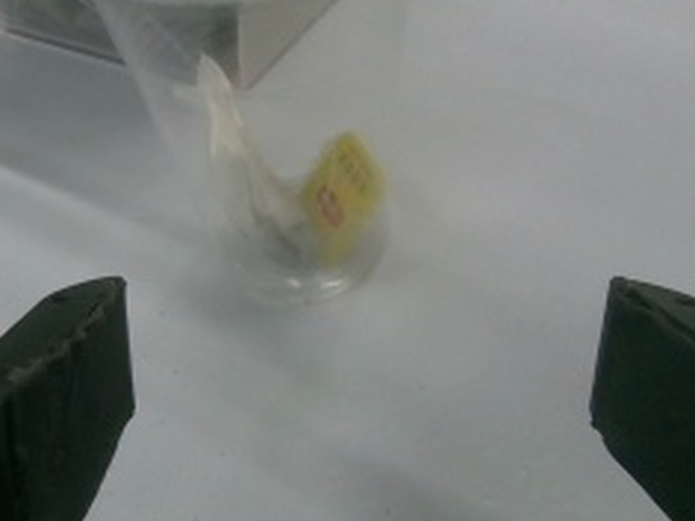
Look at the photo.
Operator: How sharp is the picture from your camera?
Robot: Blurry and low resolution
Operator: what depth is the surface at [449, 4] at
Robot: ~26.3 centimeters
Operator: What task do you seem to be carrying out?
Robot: Possibly handling a clear cup
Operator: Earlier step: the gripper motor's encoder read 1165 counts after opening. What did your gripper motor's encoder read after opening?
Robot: 1165 counts
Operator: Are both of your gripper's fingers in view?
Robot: Yes, a dark finger is visible on each side of the view.
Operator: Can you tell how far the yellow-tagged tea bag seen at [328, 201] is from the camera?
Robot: ~17.8 centimeters
